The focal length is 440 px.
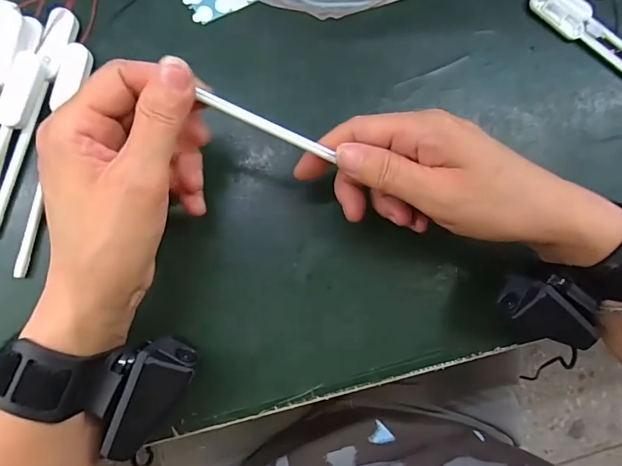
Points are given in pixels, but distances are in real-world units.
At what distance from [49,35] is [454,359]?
32.8 centimetres

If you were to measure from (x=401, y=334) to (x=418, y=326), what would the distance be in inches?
0.53

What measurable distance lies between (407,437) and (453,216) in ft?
0.745

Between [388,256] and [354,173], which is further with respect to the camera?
[388,256]

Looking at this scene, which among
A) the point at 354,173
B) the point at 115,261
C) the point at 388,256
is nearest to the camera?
the point at 115,261

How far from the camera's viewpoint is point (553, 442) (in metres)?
0.998

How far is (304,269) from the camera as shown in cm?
29.2

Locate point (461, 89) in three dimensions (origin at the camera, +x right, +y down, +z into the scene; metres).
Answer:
(0.107, -0.100, 0.308)

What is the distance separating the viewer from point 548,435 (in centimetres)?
99.5

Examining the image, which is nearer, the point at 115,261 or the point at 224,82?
the point at 115,261

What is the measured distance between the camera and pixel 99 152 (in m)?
0.216

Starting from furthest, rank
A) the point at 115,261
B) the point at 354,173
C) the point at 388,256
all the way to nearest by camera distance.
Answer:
the point at 388,256 > the point at 354,173 > the point at 115,261

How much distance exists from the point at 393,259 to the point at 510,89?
0.150 m

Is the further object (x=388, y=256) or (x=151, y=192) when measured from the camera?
(x=388, y=256)

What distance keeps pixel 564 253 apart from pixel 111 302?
0.759 feet

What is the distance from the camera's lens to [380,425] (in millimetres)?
361

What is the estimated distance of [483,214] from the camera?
0.212m

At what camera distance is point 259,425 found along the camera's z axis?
425 millimetres

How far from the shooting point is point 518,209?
0.208m

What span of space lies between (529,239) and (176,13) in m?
0.262

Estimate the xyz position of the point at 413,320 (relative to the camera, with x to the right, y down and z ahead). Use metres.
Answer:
(0.071, 0.060, 0.293)

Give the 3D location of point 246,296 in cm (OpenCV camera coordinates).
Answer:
(-4.1, 4.2, 28.9)

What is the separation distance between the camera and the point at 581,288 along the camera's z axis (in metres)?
0.244
